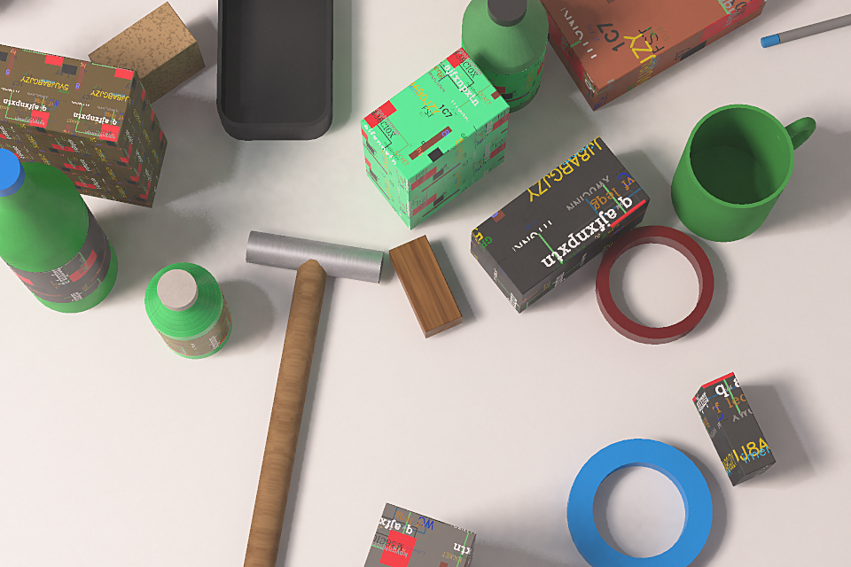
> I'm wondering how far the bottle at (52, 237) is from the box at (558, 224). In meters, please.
0.40
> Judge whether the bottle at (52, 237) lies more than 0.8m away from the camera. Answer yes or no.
Yes.
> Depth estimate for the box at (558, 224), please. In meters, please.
1.69
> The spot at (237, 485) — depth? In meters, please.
1.72
